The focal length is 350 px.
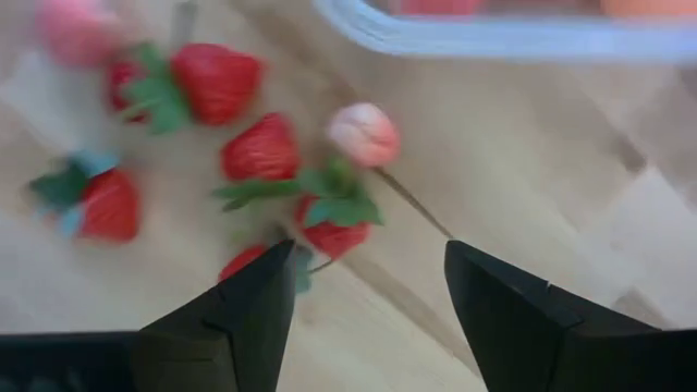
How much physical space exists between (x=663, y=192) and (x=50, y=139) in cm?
28.4

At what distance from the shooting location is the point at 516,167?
162mm

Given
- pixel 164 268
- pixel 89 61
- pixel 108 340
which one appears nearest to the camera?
pixel 108 340

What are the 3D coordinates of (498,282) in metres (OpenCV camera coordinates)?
(0.033, 0.019, 0.078)

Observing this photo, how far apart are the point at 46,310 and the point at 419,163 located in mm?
201

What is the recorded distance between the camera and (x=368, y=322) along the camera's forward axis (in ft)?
0.59

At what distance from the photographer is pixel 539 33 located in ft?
0.37

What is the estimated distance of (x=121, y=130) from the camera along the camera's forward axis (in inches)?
6.22

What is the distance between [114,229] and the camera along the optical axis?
0.492 ft

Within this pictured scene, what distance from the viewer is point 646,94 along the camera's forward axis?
155 millimetres

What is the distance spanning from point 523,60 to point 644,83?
0.06 metres

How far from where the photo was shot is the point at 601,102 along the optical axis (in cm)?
15.5

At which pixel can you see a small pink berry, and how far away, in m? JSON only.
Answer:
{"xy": [365, 133], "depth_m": 0.139}

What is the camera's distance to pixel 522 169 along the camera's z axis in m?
0.16

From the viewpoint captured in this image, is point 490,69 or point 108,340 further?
point 490,69

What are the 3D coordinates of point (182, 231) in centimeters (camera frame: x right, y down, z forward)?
(-7.9, 1.7, 16.9)

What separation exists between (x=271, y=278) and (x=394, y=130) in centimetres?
9.1

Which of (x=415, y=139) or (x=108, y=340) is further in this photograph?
(x=415, y=139)
